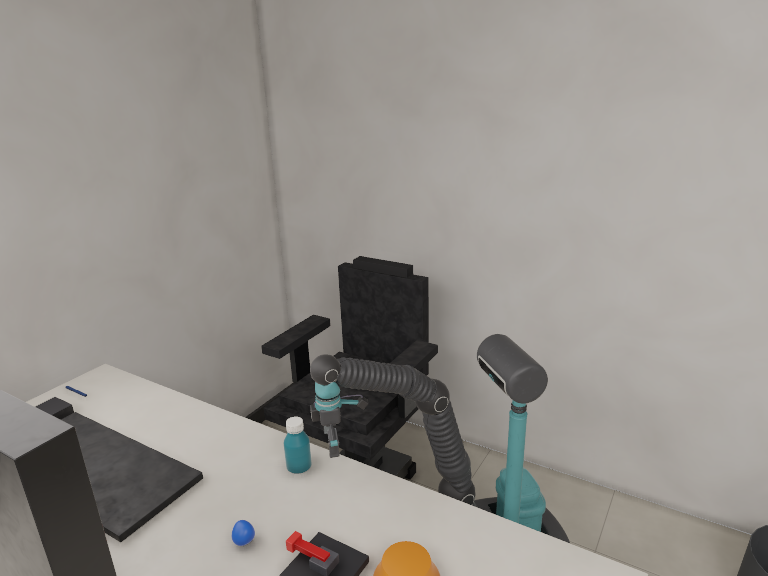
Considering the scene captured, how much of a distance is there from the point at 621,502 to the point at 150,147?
254.9 centimetres

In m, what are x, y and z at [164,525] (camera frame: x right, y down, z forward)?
(-0.548, 0.593, 1.405)

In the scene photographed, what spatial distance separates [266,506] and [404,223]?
61.30 inches

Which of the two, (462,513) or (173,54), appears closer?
(462,513)

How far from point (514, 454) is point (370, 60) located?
1.77 meters

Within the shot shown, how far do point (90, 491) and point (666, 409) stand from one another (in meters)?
2.20

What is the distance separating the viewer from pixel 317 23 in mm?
2563

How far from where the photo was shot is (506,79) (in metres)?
2.21

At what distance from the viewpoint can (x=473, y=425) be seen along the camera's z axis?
2873mm

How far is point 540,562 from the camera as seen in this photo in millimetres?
1268

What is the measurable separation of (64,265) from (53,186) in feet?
0.97

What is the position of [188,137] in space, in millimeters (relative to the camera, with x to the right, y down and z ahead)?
(-869, -669, 2500)

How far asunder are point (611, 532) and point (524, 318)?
95.4cm

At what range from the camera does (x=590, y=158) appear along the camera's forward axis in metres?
2.15

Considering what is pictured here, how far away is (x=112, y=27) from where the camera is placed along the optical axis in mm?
2121

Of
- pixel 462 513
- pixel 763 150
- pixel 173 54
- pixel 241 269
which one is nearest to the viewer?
pixel 462 513

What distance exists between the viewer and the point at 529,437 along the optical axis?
2719 millimetres

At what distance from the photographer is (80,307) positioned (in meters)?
2.20

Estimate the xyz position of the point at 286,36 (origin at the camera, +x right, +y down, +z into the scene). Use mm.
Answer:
(-463, -1195, 2673)

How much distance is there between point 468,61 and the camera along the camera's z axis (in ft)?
7.43

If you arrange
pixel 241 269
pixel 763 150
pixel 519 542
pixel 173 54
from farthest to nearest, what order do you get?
pixel 241 269, pixel 173 54, pixel 763 150, pixel 519 542

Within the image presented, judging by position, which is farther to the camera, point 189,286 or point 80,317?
point 189,286

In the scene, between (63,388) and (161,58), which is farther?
(161,58)
